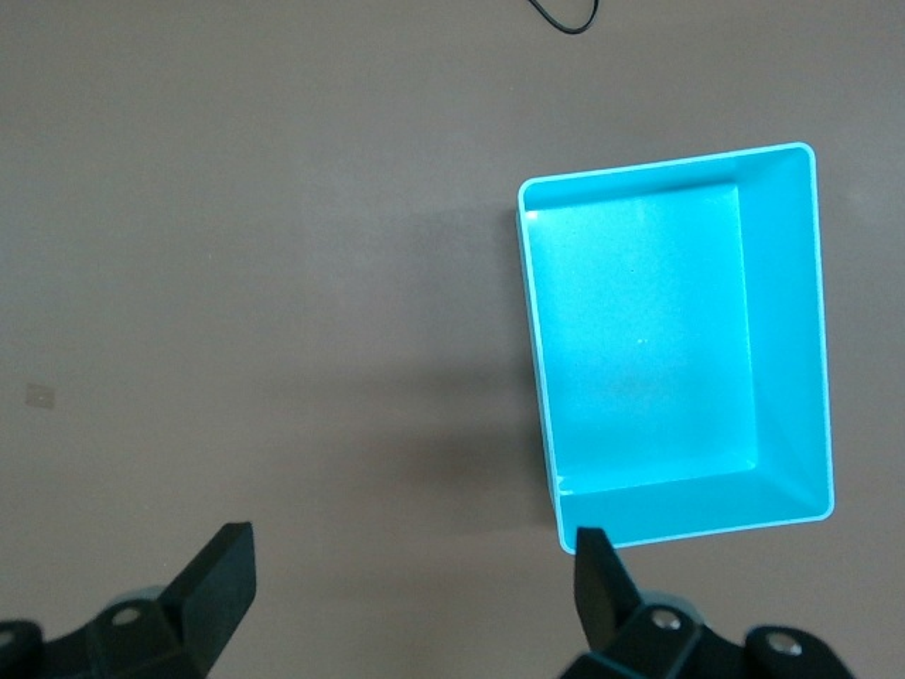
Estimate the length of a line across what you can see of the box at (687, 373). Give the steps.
Actual size ≈ 32.1 cm
Edge pixels: (662, 163), (707, 534)
Size in pixels = √((707 - 662)² + (534 - 163)²) = 374 px
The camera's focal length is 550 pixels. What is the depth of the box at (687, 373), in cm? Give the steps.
Distance from the camera = focal length × actual size / size in pixels = 550 × 32.1 / 374 = 47.2 cm
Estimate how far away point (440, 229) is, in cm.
54.1
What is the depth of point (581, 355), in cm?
55.3
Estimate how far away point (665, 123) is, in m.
0.531
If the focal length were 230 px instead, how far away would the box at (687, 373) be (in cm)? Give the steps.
Distance from the camera = focal length × actual size / size in pixels = 230 × 32.1 / 374 = 19.7 cm
